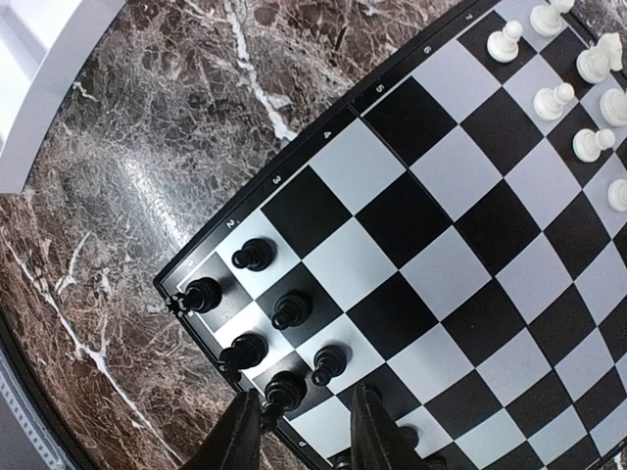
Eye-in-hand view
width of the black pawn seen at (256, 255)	1.4 centimeters.
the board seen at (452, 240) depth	13.9 centimeters.
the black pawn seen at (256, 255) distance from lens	15.2 centimeters.
